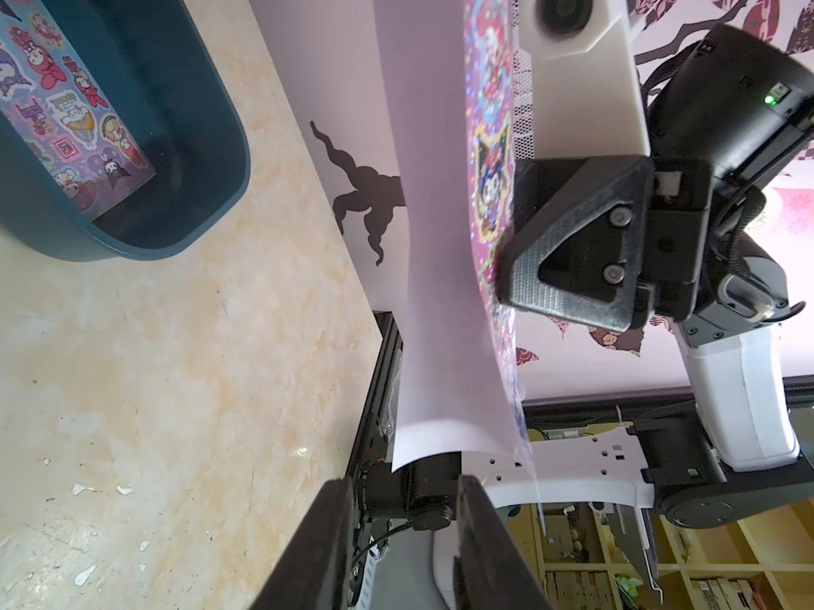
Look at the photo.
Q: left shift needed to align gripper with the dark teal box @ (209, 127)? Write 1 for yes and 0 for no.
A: 1
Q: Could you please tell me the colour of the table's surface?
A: Cream or light beige
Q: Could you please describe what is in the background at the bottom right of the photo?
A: There are wooden shelves with books and other items on them.
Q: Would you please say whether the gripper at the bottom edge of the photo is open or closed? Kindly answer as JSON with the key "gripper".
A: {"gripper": "open"}
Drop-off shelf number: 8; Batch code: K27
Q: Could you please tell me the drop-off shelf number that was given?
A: The drop-off shelf number is 8.
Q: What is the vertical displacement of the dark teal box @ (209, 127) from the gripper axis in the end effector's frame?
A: up: 2.0 inches
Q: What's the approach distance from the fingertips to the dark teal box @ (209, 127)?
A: 10.1 inches
